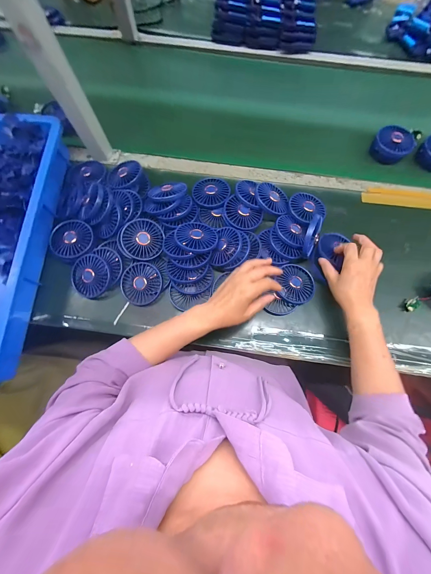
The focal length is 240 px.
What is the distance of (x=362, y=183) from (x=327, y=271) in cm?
27.9

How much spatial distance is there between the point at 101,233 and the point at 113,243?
3.0cm

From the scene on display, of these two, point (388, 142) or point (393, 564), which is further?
point (388, 142)

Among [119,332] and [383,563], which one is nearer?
[383,563]

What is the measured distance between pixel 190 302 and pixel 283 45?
818 mm

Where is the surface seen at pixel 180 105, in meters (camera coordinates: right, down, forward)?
(-0.128, -0.671, 0.908)

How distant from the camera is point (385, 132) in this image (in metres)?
0.578

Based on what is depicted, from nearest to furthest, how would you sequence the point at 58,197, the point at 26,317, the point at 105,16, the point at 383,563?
the point at 383,563 → the point at 26,317 → the point at 58,197 → the point at 105,16

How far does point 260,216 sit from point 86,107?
41.8cm

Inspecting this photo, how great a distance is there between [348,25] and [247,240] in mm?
861

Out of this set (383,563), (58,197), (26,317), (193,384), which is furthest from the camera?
(58,197)

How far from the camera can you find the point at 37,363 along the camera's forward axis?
2.721 ft

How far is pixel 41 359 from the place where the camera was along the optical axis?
834mm

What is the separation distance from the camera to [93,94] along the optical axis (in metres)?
0.747

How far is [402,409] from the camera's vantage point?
1.176 feet

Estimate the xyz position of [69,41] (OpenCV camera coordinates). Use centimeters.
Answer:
(-39.9, -67.0, 68.0)

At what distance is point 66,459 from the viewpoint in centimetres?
20.3

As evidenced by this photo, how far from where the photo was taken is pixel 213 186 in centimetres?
55.3

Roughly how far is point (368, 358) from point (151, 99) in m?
1.020

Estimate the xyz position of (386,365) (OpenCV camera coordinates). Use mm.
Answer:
(283, 130, 382)

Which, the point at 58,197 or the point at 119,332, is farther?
the point at 58,197

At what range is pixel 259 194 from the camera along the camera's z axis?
1.708 ft

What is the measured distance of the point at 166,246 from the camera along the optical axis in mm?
499
